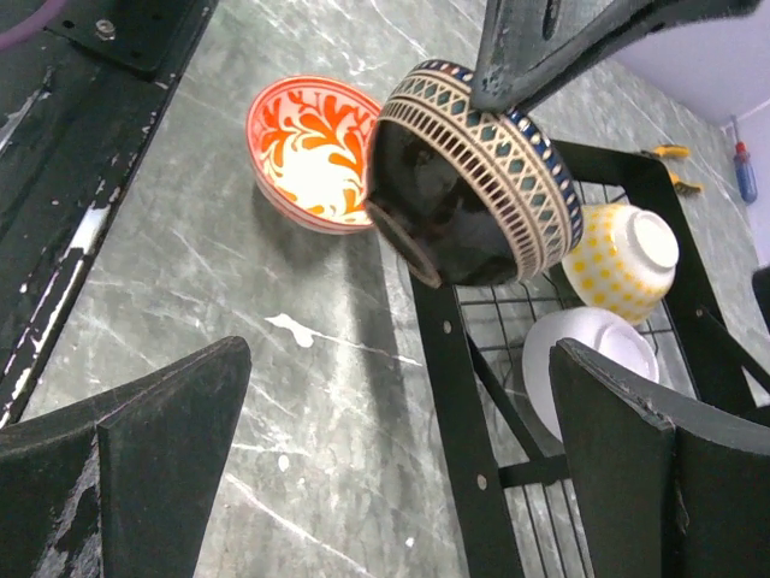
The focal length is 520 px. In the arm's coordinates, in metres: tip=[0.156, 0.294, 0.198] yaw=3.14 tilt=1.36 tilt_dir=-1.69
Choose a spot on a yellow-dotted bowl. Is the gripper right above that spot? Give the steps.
Yellow-dotted bowl: pixel (620, 264)
Spot straight below the gripper: (249, 447)
Offset right in the image ≈ 0.265 m
Offset up in the image ≈ 0.158 m
Image right, in the arm's axes = (cos(yaw), sin(yaw)) = (cos(3.14), sin(3.14)) = (-1.000, 0.002)
Image up, in the arm's axes = (-sin(yaw), cos(yaw)) = (-0.002, -1.000)
Move = offset right · image right + offset up · image up = 0.265 · (-1.000, 0.002) + 0.158 · (-0.002, -1.000) = (-0.265, -0.157) m
New position = tip + move = (0.156, 0.294) + (-0.265, -0.157) = (-0.109, 0.137) m
Distance to move = √((-0.265)² + (-0.157)²) = 0.308 m
Lined up (within 0.02 m)? 0.308 ≥ 0.02, so no
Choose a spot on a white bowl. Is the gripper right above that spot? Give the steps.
White bowl: pixel (587, 324)
Spot straight below the gripper: (249, 447)
Offset right in the image ≈ 0.212 m
Offset up in the image ≈ 0.093 m
Image right, in the arm's axes = (cos(yaw), sin(yaw)) = (cos(3.14), sin(3.14)) = (-1.000, 0.002)
Image up, in the arm's axes = (-sin(yaw), cos(yaw)) = (-0.002, -1.000)
Move = offset right · image right + offset up · image up = 0.212 · (-1.000, 0.002) + 0.093 · (-0.002, -1.000) = (-0.212, -0.093) m
New position = tip + move = (0.156, 0.294) + (-0.212, -0.093) = (-0.056, 0.201) m
Distance to move = √((-0.212)² + (-0.093)²) = 0.232 m
Lined up (within 0.02 m)? 0.232 ≥ 0.02, so no
